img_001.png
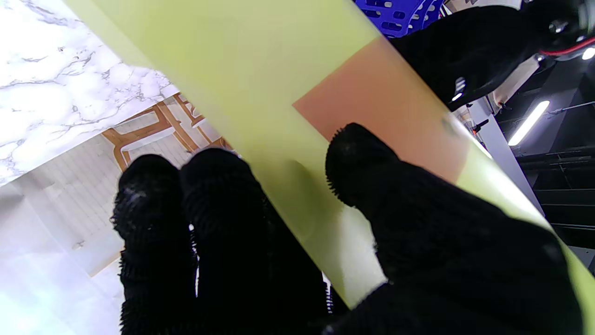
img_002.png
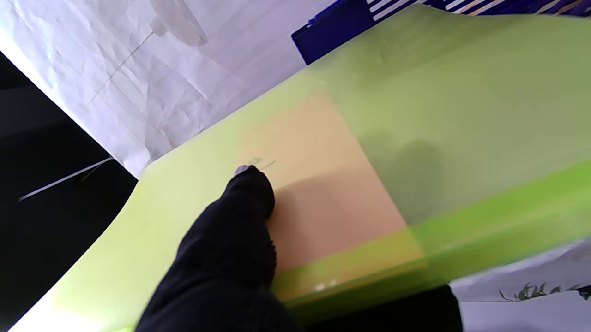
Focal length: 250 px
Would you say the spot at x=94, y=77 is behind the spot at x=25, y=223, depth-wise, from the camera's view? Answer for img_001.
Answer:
no
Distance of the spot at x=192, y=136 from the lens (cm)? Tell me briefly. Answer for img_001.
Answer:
Approximately 64.3 centimeters.
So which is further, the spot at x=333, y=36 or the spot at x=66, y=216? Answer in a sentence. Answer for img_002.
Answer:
It's the spot at x=66, y=216.
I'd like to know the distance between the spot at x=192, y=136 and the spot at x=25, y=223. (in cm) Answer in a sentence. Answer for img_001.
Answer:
I'd say 34.6 centimeters.
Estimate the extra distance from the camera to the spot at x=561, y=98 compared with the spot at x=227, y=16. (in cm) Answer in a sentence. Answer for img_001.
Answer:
The spot at x=561, y=98 sits 302.1 centimeters further back.
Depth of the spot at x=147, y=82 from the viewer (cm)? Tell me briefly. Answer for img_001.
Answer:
Depth: 35.9 centimeters.
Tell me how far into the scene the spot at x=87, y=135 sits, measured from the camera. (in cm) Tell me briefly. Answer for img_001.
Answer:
Roughly 38.4 centimeters from the viewpoint.
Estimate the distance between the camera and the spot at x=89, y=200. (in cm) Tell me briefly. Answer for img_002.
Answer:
Roughly 204.8 centimeters from the viewpoint.
